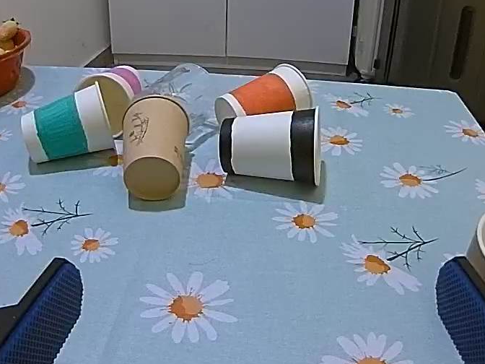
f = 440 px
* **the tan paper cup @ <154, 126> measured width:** 5.5 centimeters
